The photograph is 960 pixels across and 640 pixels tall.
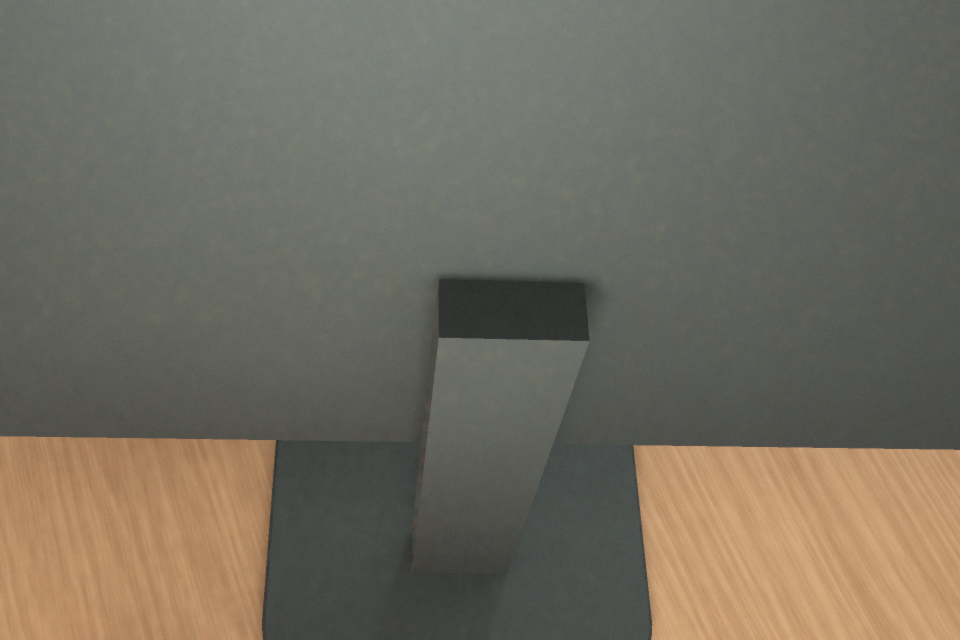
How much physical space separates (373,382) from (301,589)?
7.51 inches

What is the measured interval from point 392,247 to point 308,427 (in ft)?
0.51

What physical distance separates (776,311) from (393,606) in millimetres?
294

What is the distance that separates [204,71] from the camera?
31.0cm

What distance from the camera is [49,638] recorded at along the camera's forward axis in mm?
595

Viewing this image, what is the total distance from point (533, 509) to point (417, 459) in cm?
7.6

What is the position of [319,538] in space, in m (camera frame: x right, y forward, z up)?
(-0.093, 0.627, -0.126)

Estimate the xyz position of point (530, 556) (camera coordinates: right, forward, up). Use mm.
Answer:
(29, 633, -138)

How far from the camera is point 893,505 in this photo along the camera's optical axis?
0.68 metres

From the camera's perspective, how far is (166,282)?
40.4cm

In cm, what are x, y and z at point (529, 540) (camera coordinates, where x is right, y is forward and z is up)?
(2.9, 63.8, -12.9)

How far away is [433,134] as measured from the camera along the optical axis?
33.6cm

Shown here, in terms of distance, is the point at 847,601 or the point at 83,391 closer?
the point at 83,391

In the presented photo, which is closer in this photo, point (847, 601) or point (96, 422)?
point (96, 422)

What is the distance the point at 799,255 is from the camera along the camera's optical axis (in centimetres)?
39.9

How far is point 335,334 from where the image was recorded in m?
0.44

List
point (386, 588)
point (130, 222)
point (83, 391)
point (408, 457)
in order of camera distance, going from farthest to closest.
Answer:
point (408, 457), point (386, 588), point (83, 391), point (130, 222)

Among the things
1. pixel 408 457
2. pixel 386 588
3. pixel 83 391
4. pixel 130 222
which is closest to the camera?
pixel 130 222

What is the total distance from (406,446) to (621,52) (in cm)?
39.5

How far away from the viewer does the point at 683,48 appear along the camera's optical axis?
1.008 feet

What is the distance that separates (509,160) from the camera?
34.8 centimetres

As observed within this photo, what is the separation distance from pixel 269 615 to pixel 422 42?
397mm

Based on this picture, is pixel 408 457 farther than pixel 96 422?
Yes
